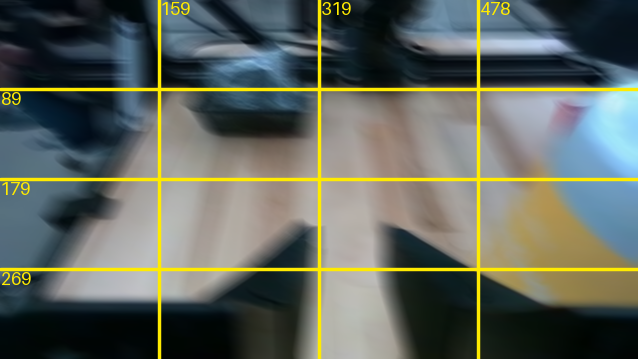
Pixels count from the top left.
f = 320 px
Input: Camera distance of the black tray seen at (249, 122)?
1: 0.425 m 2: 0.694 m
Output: 1
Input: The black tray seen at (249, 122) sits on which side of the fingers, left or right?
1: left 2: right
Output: 1
